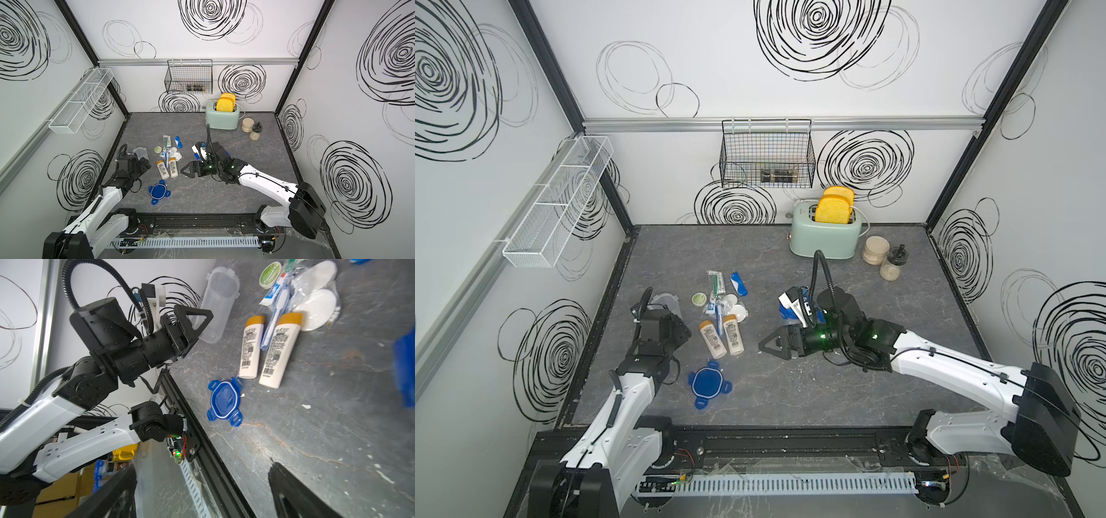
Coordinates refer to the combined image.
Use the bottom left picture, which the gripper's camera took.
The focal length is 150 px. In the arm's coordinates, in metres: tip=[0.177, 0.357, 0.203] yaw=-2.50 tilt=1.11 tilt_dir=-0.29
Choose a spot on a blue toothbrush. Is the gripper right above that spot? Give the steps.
Blue toothbrush: at (272, 319)
Where the gripper would land: (304, 456)
Error right in the picture ≈ -0.002 m
Error up in the picture ≈ 0.218 m
Picture right, in the arm's axes = (cos(yaw), sin(yaw)) = (cos(-2.50), sin(-2.50)) = (-0.801, -0.598)
Picture up, in the arm's axes = (-sin(yaw), cos(yaw)) = (0.598, -0.801)
Move = error right * picture right + error up * picture up = -0.002 * (-0.801, -0.598) + 0.218 * (0.598, -0.801) = (0.132, -0.173) m
Goal = tip + move = (0.177, 0.357) + (0.132, -0.173) = (0.309, 0.184) m
Length of the move = sqrt(0.132^2 + (-0.173)^2) = 0.218 m
Lined up (within 0.02 m)? 0.218 >= 0.02, so no
